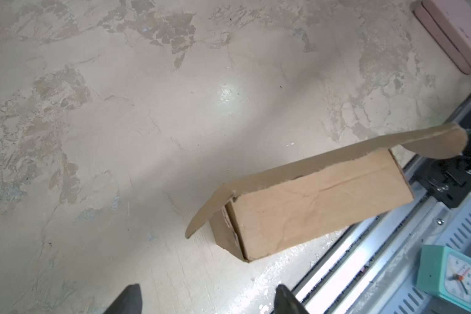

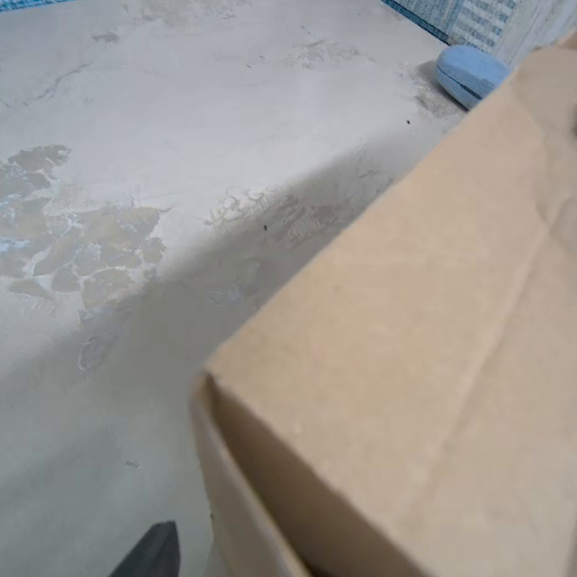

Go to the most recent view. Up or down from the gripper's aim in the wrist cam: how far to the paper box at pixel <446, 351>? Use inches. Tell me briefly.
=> 2.4 in up in the wrist view.
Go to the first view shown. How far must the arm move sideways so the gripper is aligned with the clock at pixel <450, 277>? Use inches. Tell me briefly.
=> Best guess: 12.9 in right.
